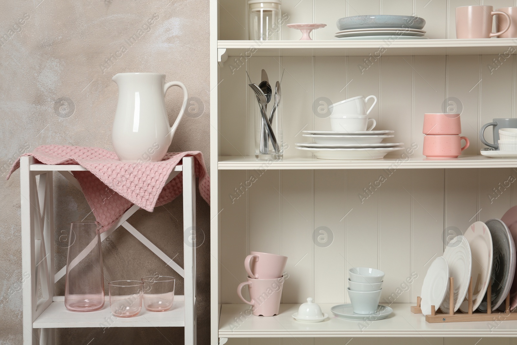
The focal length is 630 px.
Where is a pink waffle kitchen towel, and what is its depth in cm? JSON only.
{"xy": [121, 179], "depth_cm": 151.9}
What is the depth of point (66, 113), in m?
1.827
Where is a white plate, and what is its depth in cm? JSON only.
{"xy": [350, 153], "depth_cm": 158.2}
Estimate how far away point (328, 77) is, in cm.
178.3
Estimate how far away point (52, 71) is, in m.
1.824
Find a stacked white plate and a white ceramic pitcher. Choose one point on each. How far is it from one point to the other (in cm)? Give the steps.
Stacked white plate: at (349, 145), depth ~ 157.6 cm
White ceramic pitcher: at (143, 117), depth ~ 158.4 cm
Difference across the image ~ 52.0 cm
Depth difference = 158.4 - 157.6 = 0.8 cm
Distance = sqrt(difference across the image**2 + depth difference**2) = sqrt(52.0**2 + 0.8**2) = 52.0 cm
